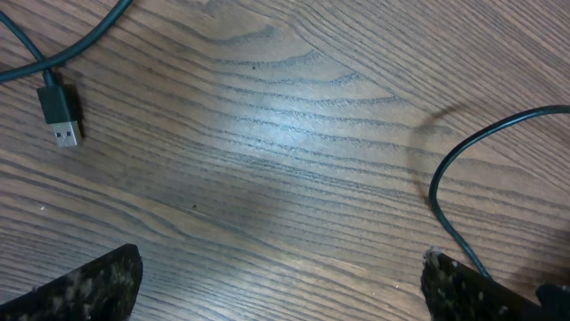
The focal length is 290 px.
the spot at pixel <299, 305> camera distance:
19.7 cm.
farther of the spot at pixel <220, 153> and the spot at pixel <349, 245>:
The spot at pixel <349, 245>.
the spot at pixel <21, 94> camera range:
14.4 cm.
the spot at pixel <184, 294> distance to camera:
17.6 cm.
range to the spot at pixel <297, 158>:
18.4 cm.
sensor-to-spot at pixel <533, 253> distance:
24.7 cm.
